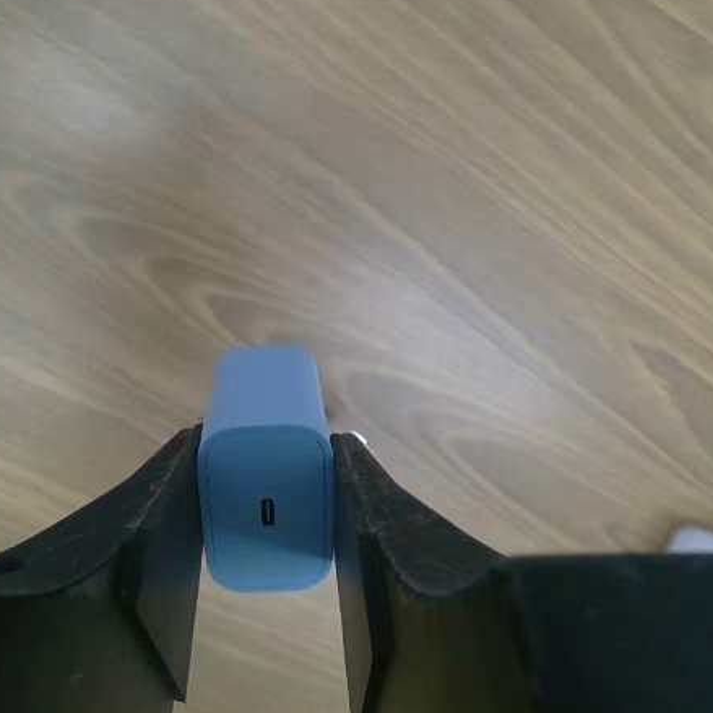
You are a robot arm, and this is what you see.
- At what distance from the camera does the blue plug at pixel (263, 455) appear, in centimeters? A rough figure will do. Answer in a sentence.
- In this image, the depth of the blue plug at pixel (263, 455) is roughly 12 cm.
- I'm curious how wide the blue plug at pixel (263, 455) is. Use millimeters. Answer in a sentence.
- The blue plug at pixel (263, 455) is roughly 26 mm across.
